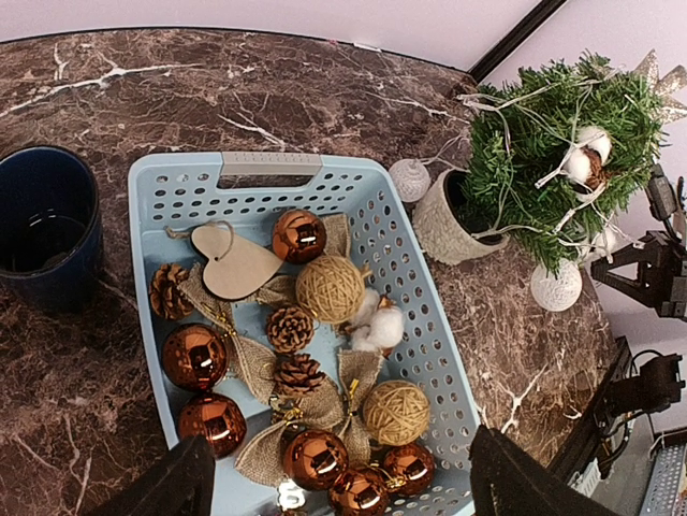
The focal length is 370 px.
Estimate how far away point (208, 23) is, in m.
0.432
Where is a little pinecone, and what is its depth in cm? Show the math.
Position in the image: (290, 325)
Edges: (270, 339), (311, 318)
Span in pixels = sqrt((311 - 270)^2 + (339 - 318)^2) = 46 px
Real span ≈ 3.5 cm
Depth = focal length * real span / span in pixels = 370 * 3.5 / 46 = 28.2 cm
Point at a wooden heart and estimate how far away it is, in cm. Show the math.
Position in the image: (234, 273)
Edges: (197, 249), (263, 284)
Span in pixels = sqrt((263 - 197)^2 + (284 - 249)^2) = 75 px
Real span ≈ 5.9 cm
Depth = focal length * real span / span in pixels = 370 * 5.9 / 75 = 29.1 cm
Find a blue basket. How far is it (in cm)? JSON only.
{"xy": [175, 192], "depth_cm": 24.3}
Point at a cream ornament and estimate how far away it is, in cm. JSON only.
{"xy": [554, 295], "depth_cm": 28.4}
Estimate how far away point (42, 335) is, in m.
0.203
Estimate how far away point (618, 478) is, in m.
0.446
